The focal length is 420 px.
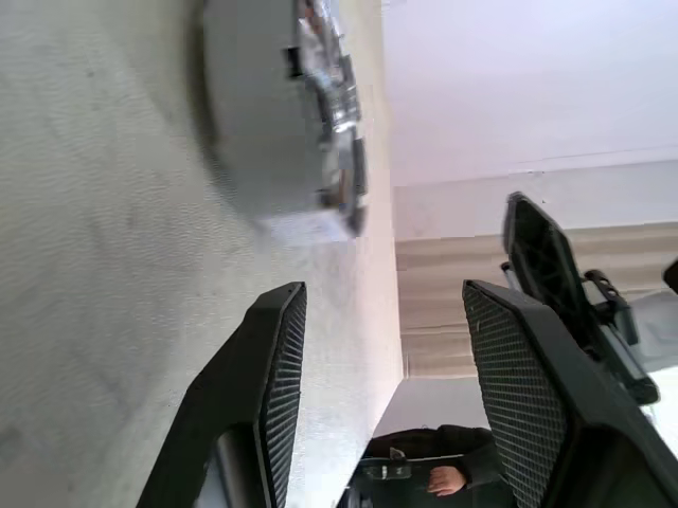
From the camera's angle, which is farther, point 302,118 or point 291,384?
point 302,118

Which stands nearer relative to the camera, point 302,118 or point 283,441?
point 283,441

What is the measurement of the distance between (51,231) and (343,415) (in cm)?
25.8

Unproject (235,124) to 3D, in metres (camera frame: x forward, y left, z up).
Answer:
(0.118, 0.030, 0.038)

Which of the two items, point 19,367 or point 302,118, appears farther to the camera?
point 302,118

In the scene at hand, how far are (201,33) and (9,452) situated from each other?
0.387 feet

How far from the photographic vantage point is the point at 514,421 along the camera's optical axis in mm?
76

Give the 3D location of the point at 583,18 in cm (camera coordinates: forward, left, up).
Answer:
(78.4, -46.0, 45.7)

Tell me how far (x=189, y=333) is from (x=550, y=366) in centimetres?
9.2

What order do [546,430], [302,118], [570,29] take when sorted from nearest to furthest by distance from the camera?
1. [546,430]
2. [302,118]
3. [570,29]

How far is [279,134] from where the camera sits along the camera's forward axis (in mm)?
118

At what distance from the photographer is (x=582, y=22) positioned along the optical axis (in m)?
0.79

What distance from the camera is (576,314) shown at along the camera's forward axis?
21.0 cm

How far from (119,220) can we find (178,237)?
0.02 meters

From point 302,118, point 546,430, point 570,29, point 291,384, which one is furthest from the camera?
point 570,29

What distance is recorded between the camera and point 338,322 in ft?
0.97

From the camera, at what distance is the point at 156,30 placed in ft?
0.35

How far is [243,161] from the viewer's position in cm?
12.4

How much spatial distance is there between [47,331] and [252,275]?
0.09 m

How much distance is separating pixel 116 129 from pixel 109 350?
50 millimetres

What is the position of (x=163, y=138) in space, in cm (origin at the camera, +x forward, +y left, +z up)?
(10.9, 4.7, 3.2)

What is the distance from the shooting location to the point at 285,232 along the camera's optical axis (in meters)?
0.15

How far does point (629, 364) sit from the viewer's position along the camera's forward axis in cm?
19.9
